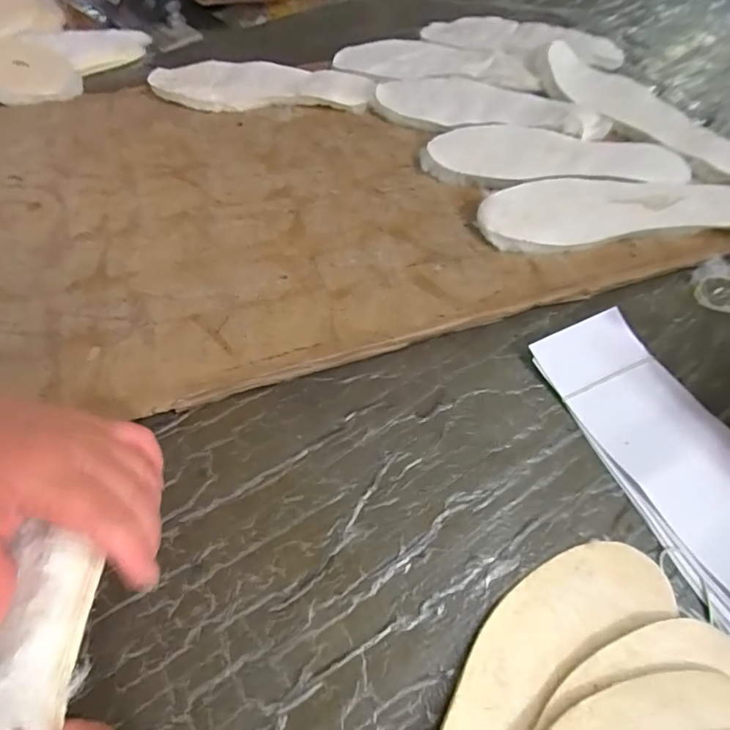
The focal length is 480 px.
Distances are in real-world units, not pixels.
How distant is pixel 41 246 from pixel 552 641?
1.752 ft

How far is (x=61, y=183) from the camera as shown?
51.2 cm

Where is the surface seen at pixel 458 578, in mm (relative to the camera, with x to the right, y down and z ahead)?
(61, 139, 314)

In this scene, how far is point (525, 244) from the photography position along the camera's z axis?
457 mm

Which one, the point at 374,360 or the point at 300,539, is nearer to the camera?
the point at 300,539

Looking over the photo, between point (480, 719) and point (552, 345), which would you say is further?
point (552, 345)

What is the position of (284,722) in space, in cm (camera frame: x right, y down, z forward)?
(-4.5, 20.1, 27.1)

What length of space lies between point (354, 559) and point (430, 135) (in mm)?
473

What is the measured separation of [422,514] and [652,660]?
0.500ft

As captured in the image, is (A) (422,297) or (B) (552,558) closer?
(B) (552,558)

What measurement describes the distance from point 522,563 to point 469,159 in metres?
0.400

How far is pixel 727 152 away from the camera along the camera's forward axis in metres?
0.508

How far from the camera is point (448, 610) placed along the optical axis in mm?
303

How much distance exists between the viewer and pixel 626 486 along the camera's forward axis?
1.129ft

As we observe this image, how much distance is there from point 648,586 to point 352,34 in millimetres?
815

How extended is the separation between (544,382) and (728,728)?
0.755 ft

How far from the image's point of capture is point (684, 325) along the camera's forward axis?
1.403ft

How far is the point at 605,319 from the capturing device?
1.353 feet

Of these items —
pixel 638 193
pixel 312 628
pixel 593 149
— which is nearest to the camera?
pixel 312 628

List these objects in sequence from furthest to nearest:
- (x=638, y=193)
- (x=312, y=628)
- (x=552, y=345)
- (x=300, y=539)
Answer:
1. (x=638, y=193)
2. (x=552, y=345)
3. (x=300, y=539)
4. (x=312, y=628)

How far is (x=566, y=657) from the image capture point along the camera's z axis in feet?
0.923

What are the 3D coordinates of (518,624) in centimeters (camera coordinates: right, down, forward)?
(9.2, 15.6, 29.0)

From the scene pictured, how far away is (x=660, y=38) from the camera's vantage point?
2.242ft
